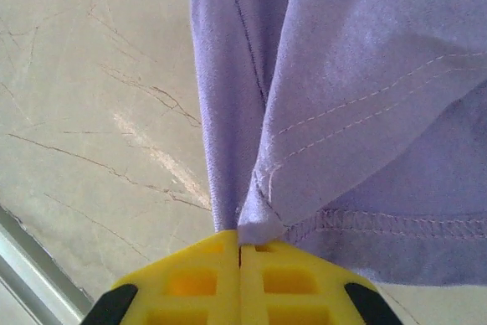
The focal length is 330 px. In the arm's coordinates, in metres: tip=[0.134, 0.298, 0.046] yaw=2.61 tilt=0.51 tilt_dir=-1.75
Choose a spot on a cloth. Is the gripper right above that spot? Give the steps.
Cloth: pixel (351, 40)
Spot straight below the gripper: (256, 216)
Error right in the image ~ 0.034 m
Error up in the image ~ 0.063 m
Image right, in the arm's axes = (cos(yaw), sin(yaw)) = (cos(2.61), sin(2.61)) = (-0.862, 0.507)
Image up, in the arm's axes = (-sin(yaw), cos(yaw)) = (-0.507, -0.862)
Move = error right * image right + error up * image up = 0.034 * (-0.862, 0.507) + 0.063 * (-0.507, -0.862) = (-0.061, -0.037) m
Goal = tip + move = (0.134, 0.298) + (-0.061, -0.037) = (0.073, 0.261) m
Length of the move = sqrt((-0.061)**2 + (-0.037)**2) = 0.071 m
Lined up (within 0.02 m)? 0.071 >= 0.02, so no
